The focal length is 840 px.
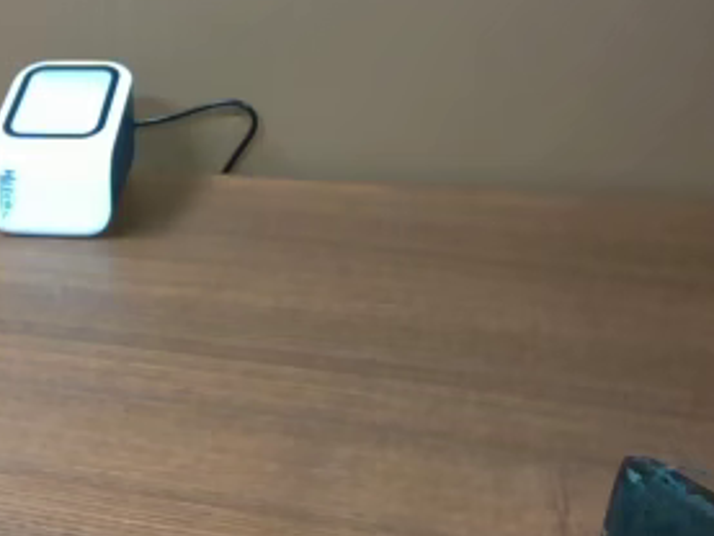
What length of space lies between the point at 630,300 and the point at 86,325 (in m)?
0.311

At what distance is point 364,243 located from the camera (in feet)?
1.834

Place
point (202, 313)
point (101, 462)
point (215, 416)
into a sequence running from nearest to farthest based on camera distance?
point (101, 462) < point (215, 416) < point (202, 313)

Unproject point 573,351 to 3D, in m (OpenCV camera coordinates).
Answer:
(0.110, 0.042, 0.470)

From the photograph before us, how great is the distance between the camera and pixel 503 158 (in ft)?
2.147

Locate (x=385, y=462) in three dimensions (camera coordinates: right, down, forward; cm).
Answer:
(1.0, 8.5, 38.5)

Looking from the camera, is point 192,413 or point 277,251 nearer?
point 192,413

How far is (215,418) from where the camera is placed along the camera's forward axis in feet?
1.308

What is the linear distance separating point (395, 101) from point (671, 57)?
18.9 centimetres

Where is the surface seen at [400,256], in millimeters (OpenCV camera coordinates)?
(26, -8, 548)

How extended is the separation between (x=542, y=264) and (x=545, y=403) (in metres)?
0.139

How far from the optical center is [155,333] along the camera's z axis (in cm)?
45.6

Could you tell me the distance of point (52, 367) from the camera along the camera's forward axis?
42.3 centimetres

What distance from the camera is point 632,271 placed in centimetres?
54.5

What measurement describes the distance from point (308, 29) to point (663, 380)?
332 millimetres

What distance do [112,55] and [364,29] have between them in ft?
0.640

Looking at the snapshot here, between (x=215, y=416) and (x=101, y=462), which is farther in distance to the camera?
(x=215, y=416)

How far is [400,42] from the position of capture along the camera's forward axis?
61.1 cm

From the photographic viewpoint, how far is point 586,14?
0.598 m

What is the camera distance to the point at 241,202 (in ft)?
1.980

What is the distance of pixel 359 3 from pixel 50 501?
15.91 inches

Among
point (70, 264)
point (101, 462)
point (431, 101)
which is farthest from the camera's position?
point (431, 101)

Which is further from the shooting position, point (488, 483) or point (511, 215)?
point (511, 215)
